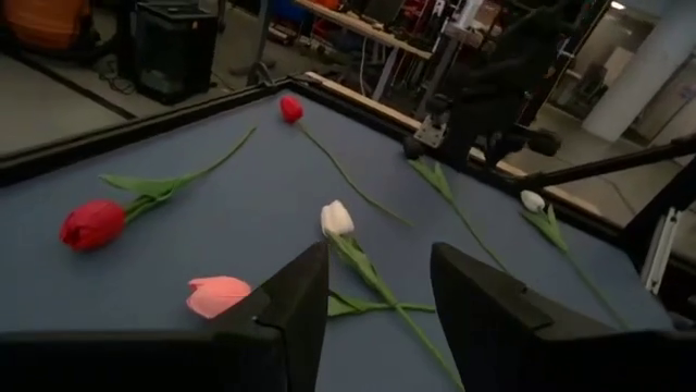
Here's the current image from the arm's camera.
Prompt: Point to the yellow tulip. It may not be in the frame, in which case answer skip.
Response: skip

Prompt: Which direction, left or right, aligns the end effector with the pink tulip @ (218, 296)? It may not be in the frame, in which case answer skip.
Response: Left.

